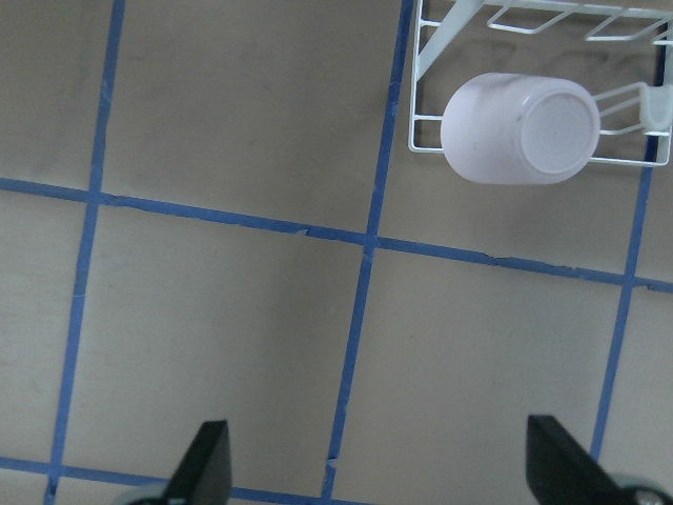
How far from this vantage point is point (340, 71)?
0.415 m

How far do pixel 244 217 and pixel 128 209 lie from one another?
3.84 inches

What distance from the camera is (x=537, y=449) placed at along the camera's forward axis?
137 millimetres

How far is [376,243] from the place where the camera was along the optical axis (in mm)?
428

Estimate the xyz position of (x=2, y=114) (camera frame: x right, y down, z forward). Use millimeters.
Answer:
(-280, -115, 404)

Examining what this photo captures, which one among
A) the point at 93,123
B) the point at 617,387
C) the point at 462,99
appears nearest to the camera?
the point at 462,99

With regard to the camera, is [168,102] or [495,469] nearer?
[168,102]

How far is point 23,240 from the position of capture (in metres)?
0.413

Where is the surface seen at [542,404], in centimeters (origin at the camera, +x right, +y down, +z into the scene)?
(18.5, 13.9, 44.6)

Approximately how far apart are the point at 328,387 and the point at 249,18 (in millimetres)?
323

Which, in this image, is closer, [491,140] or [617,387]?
[491,140]

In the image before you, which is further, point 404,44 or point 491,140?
point 404,44

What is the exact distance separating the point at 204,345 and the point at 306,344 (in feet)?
0.291

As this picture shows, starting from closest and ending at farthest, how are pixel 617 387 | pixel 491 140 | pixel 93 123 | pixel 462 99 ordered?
pixel 491 140 < pixel 462 99 < pixel 93 123 < pixel 617 387

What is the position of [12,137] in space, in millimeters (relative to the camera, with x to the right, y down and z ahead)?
(-273, -96, 406)

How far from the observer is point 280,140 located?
1.367 feet

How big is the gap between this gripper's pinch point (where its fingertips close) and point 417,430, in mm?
306

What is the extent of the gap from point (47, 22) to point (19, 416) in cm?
33.5

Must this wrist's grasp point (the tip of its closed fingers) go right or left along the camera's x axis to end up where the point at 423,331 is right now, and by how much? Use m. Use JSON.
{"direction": "right", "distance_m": 0.063}

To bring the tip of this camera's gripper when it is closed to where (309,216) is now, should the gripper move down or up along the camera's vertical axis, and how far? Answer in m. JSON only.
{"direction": "up", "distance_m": 0.089}

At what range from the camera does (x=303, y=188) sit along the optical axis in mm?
421

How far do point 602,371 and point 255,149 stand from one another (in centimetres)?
37.0

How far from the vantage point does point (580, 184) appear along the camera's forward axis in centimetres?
43.2

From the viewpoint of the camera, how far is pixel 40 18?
0.401m

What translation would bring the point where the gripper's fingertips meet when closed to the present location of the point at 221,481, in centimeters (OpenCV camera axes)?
(-4.4, 0.6, -2.4)

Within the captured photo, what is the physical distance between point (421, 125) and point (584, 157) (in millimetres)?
168

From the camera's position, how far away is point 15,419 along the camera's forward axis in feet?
1.388
